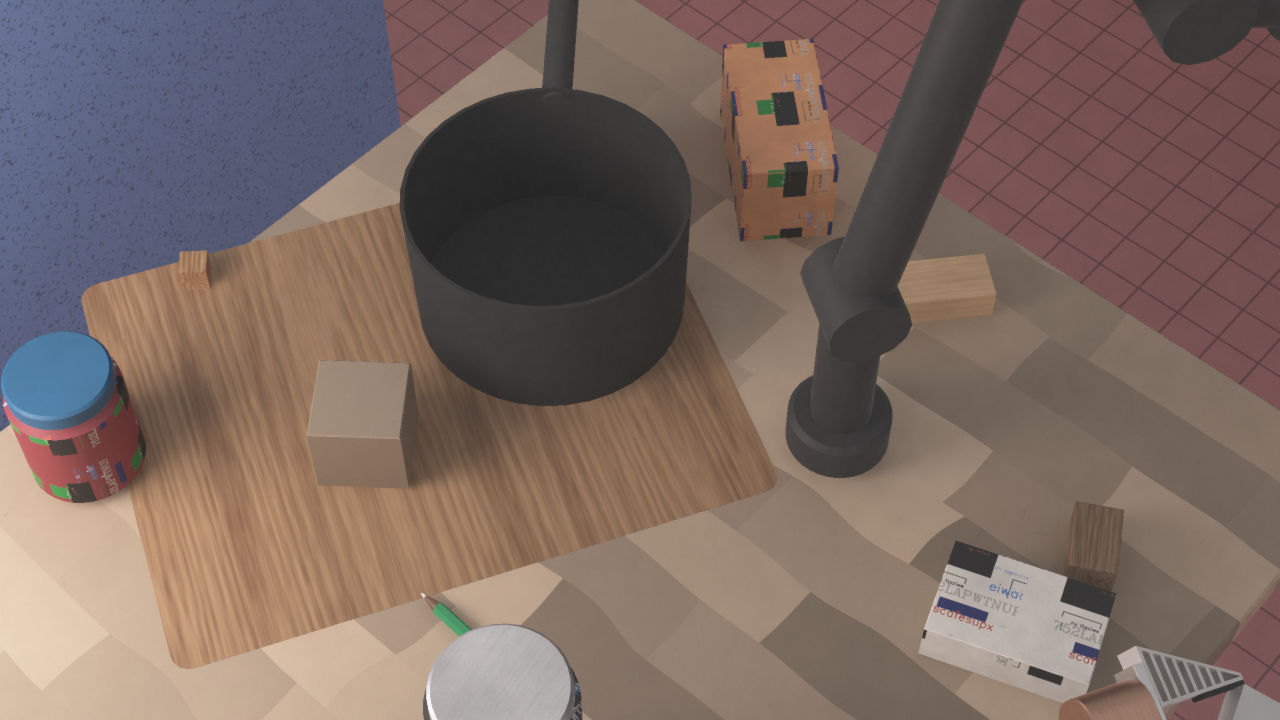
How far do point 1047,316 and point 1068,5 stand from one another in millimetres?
1367

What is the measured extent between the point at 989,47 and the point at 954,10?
0.098 ft

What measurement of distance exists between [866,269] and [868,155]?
1.145 ft

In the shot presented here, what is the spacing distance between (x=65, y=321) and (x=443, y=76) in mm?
880

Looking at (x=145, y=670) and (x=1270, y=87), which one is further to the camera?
(x=1270, y=87)

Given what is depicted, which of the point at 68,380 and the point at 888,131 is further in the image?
the point at 68,380

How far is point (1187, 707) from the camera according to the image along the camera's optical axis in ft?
6.986

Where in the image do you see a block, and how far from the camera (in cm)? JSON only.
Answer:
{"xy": [363, 424], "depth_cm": 134.9}

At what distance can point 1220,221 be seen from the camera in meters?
2.519

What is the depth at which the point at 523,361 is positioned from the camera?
1.390 meters

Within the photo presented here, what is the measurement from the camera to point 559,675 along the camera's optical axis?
44.83 inches

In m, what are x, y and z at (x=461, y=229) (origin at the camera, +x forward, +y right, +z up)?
(1.523, -0.133, 0.097)

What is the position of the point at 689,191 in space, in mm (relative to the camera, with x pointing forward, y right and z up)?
(1399, 34, 115)

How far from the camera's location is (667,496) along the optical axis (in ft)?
4.558

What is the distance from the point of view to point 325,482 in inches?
54.73

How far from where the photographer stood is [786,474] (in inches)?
55.11

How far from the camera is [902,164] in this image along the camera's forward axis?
3.850ft

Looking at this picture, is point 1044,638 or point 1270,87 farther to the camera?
point 1270,87
